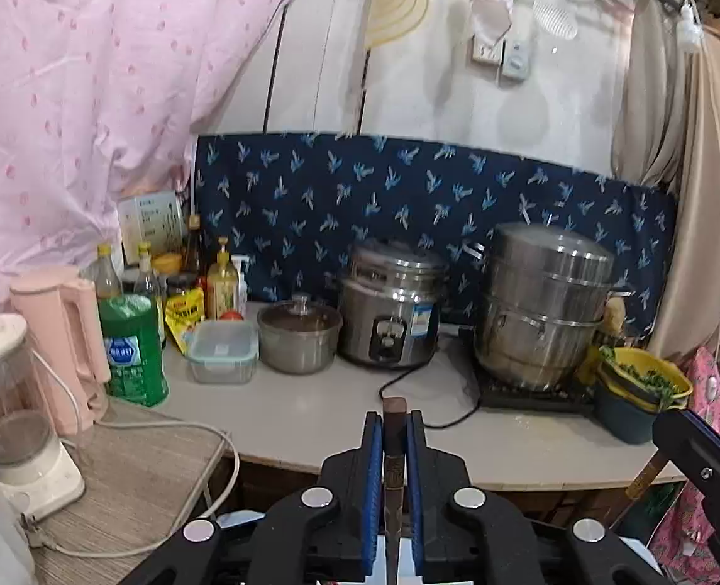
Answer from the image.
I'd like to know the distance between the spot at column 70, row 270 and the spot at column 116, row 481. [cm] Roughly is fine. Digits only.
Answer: 32
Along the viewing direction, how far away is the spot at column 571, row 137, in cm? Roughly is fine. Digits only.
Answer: 100
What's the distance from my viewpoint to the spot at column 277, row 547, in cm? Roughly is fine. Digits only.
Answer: 6
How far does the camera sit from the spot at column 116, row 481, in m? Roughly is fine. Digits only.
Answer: 0.41
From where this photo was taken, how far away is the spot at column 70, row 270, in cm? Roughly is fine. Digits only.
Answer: 48
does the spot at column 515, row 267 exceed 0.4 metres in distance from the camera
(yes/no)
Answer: Yes
